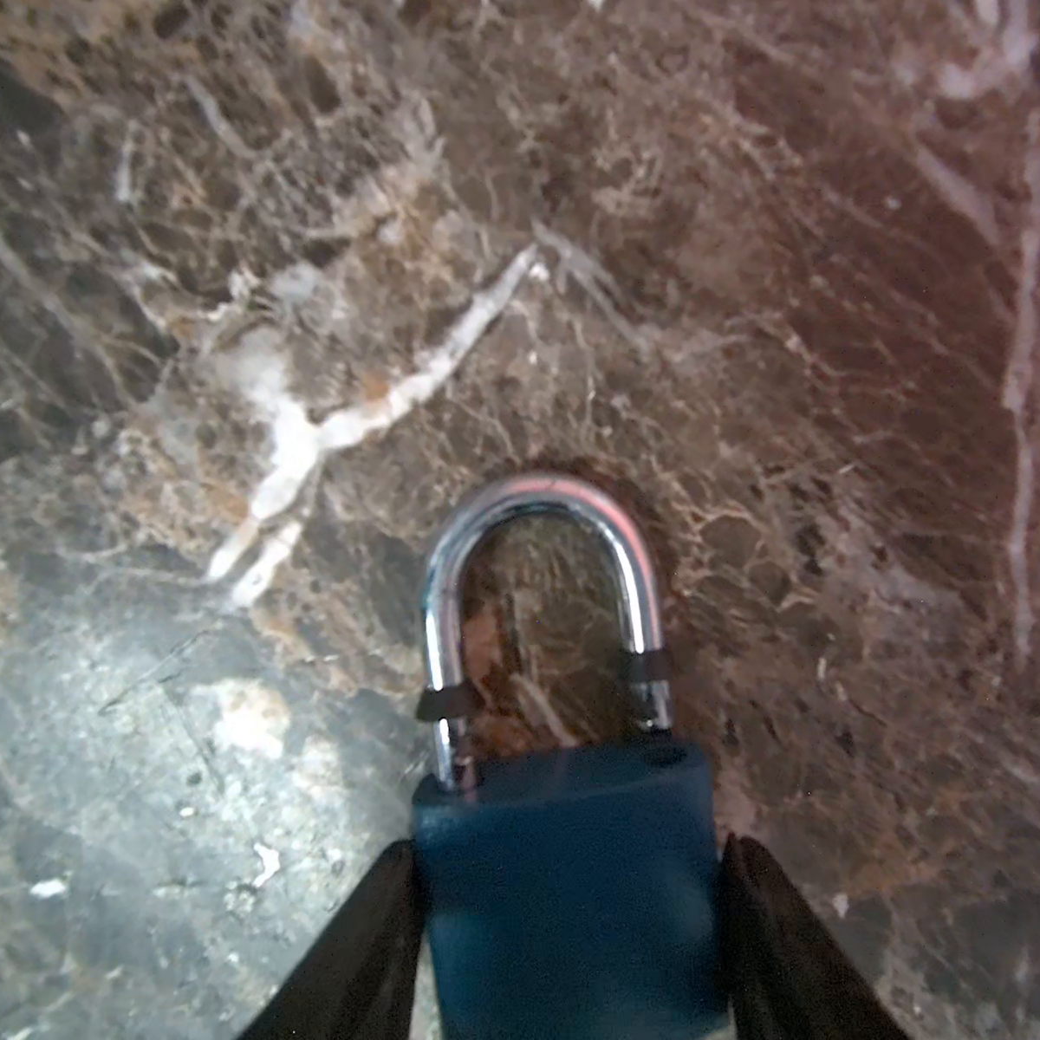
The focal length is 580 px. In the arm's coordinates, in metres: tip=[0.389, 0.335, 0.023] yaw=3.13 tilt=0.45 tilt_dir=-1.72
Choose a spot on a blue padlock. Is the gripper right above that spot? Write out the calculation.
Blue padlock: at (568, 891)
Where the gripper would land: (561, 872)
Offset right in the picture ≈ 0.000 m
Offset up in the picture ≈ 0.005 m (as if seen from straight overhead; perspective puts the point's pixel below the landing spot)
Picture right, in the arm's axes = (cos(yaw), sin(yaw)) = (cos(3.13), sin(3.13)) = (-1.000, 0.012)
Picture up, in the arm's axes = (-sin(yaw), cos(yaw)) = (-0.012, -1.000)
Move = offset right * picture right + offset up * picture up = 0.000 * (-1.000, 0.012) + 0.005 * (-0.012, -1.000) = (0.000, -0.005) m
New position = tip + move = (0.389, 0.335) + (0.000, -0.005) = (0.389, 0.330) m
Distance to move = sqrt(0.000^2 + (-0.005)^2) = 0.005 m
Lined up (within 0.02 m)? 0.005 < 0.02, so yes
